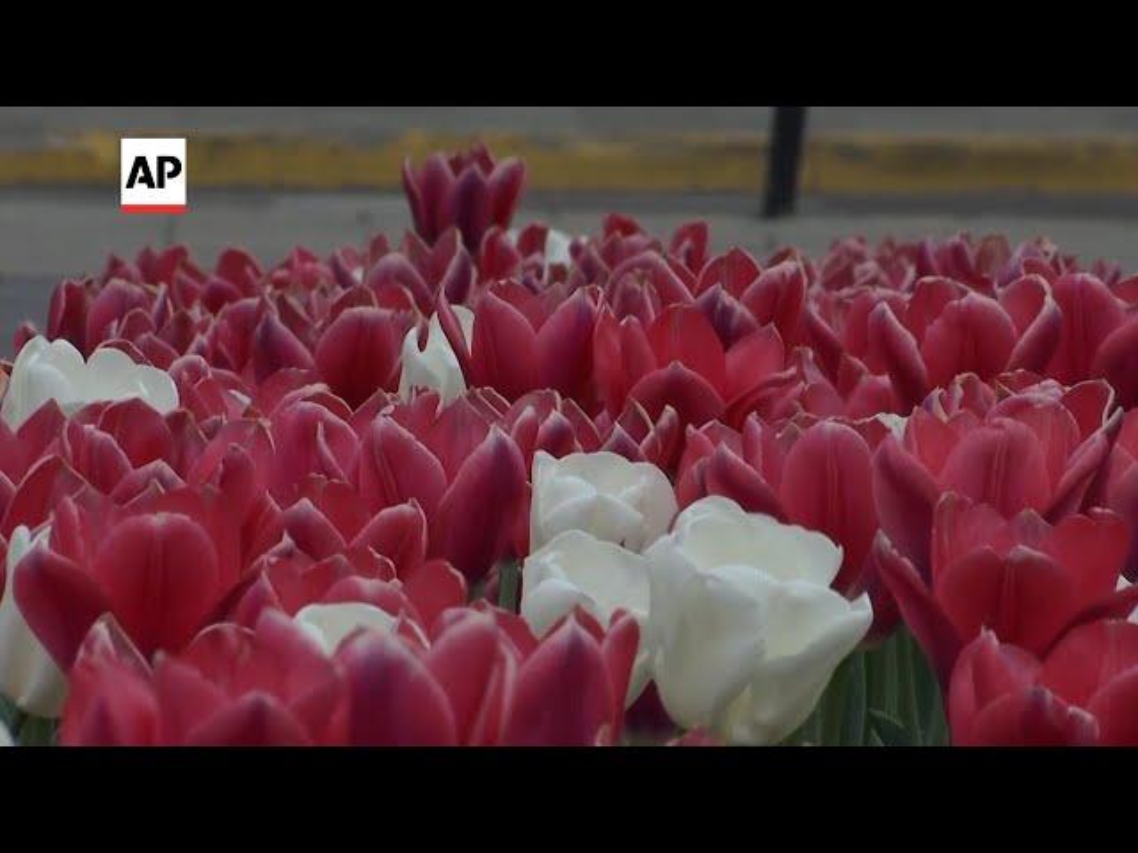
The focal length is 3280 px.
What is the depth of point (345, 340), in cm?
123.9
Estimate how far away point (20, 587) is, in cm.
90.9
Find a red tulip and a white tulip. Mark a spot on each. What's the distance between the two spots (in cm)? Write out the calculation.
Red tulip: at (207, 692), depth ≈ 84.2 cm
White tulip: at (745, 621), depth ≈ 90.1 cm
Difference in the image plane ≈ 14.2 cm
Depth difference = 90.1 - 84.2 = 5.9 cm
Total distance = sqrt(difference in the image plane^2 + depth difference^2) = sqrt(14.2^2 + 5.9^2) = 15.4 cm
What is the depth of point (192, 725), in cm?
84.0
